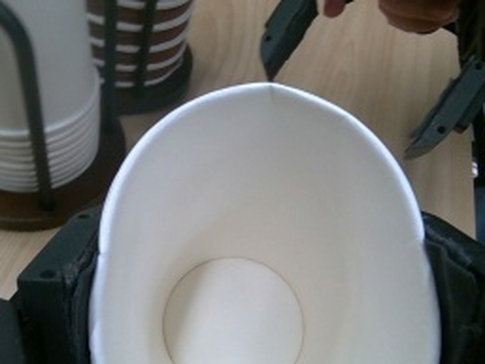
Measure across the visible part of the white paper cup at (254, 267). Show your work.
Actual span ≈ 6.4 cm
Opposite edges: (98, 268), (426, 266)
Apparent span = √((426 - 98)² + (268 - 266)²) = 328 px
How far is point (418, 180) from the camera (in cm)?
30.7
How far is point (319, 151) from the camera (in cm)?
9.3
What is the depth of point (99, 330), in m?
0.071
